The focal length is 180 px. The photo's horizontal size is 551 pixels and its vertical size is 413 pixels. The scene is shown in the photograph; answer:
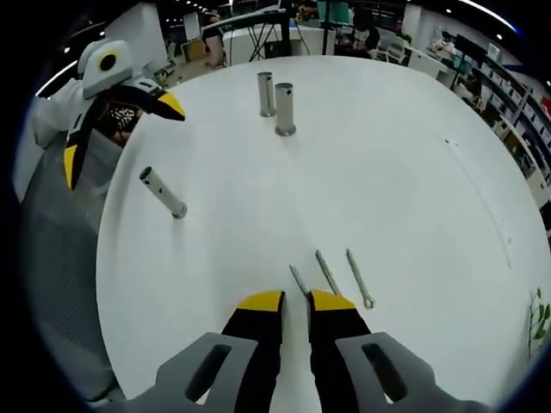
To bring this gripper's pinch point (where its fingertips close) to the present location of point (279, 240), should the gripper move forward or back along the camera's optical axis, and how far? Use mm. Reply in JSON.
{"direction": "forward", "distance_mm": 21}

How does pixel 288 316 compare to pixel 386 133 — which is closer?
pixel 288 316

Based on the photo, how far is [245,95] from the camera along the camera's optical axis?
274mm

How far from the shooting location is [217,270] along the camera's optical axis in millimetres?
135

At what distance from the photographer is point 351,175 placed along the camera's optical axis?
0.18 meters

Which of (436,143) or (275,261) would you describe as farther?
(436,143)

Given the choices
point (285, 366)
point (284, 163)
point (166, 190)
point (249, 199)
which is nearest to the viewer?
point (285, 366)

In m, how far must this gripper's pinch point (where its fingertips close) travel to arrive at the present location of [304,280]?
0.01

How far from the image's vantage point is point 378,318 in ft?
0.36

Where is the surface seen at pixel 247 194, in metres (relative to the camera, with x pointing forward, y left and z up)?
(0.169, 0.037, 0.015)

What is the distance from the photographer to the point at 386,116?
0.24 metres

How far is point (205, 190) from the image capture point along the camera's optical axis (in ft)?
0.57

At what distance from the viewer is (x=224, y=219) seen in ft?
0.52

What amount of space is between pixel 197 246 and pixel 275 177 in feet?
0.32

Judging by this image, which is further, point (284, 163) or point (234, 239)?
point (284, 163)

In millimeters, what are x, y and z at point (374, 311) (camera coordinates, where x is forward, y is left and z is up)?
(114, -68, -78)

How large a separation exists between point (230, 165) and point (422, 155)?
251 millimetres

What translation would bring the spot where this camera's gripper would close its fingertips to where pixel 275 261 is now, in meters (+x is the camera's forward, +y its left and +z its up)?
(0.013, 0.013, 0.022)

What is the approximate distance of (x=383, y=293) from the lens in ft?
0.40

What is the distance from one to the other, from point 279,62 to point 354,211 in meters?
0.47

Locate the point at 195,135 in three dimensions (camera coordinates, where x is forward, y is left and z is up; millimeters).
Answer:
(224, 131, 108)

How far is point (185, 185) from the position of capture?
179mm

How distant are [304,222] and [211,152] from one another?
14.2 centimetres

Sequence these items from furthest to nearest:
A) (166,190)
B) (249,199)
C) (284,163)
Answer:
(284,163) > (249,199) > (166,190)

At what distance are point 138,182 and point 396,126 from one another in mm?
386

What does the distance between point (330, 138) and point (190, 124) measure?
0.712 feet

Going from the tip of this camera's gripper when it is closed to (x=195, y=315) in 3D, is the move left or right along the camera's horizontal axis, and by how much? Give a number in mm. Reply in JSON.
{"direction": "left", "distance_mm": 78}
